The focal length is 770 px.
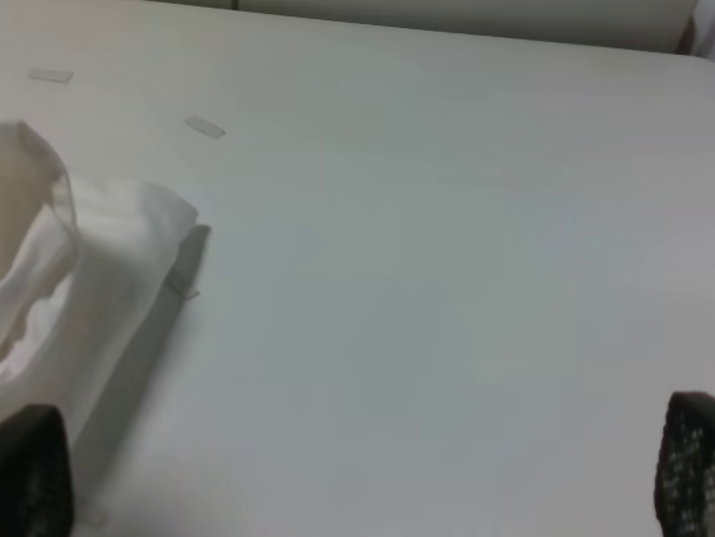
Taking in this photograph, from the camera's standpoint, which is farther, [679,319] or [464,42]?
[464,42]

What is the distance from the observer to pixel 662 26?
68.9cm

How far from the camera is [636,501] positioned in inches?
14.88

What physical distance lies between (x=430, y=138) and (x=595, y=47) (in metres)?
0.213

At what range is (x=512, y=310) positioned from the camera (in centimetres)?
45.7

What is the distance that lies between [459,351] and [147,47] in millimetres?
363

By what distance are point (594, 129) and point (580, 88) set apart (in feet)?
0.176

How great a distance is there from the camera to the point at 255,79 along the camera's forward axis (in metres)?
0.599

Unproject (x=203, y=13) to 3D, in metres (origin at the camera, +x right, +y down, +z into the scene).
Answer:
(-0.132, -0.218, 0.654)

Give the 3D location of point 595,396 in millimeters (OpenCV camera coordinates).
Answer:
(128, 68, 420)

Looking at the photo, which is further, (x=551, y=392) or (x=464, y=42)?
(x=464, y=42)

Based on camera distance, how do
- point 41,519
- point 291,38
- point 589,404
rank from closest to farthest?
point 41,519
point 589,404
point 291,38

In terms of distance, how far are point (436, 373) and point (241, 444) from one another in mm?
113

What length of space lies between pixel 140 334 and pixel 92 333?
2.02 inches

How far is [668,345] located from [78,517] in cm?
32.8

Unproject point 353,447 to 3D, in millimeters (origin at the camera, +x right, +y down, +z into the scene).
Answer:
(-2, 89, 384)

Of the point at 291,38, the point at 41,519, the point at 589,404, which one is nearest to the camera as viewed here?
the point at 41,519

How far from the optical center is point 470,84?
61.9 centimetres

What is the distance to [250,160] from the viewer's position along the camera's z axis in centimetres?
53.2

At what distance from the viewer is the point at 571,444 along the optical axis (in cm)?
39.7

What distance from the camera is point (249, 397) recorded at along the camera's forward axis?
397mm

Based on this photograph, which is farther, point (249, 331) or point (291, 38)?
point (291, 38)

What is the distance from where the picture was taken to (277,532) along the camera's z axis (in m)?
0.349
